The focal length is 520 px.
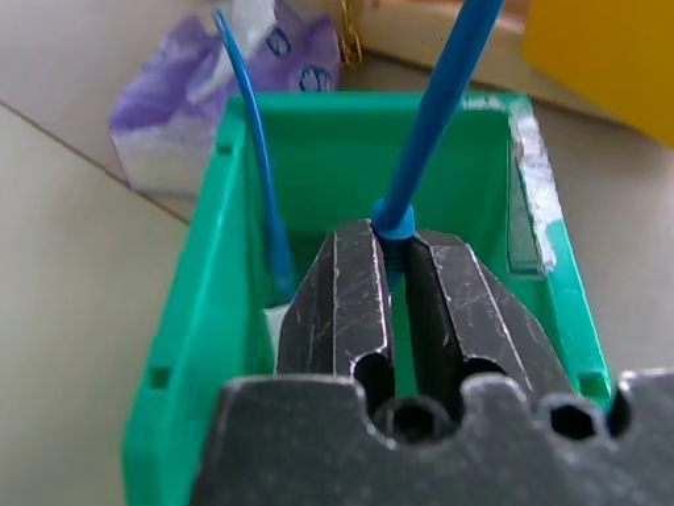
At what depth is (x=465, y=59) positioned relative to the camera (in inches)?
2.75

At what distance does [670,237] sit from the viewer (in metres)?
0.257

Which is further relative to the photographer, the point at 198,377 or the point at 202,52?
the point at 202,52

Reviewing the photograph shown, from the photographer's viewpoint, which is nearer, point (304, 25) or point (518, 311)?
point (518, 311)

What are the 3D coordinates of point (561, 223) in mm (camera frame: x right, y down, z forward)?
(66, -9, 152)

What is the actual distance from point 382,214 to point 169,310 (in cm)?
7.5

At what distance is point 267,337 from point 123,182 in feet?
0.473

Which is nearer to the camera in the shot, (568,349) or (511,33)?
(568,349)

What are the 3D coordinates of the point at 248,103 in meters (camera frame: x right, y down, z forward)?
(-0.032, -0.054, 0.186)

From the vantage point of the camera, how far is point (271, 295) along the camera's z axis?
8.24 inches

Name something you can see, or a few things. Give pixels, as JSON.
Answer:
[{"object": "blue cable", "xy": [452, 84]}]

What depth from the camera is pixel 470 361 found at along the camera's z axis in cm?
6.2

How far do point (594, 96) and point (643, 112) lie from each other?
0.082 feet

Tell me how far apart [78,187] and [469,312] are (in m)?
0.288

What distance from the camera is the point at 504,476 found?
41mm

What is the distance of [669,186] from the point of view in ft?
0.906

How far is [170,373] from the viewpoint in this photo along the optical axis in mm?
121

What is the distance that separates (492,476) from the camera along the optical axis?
41 millimetres
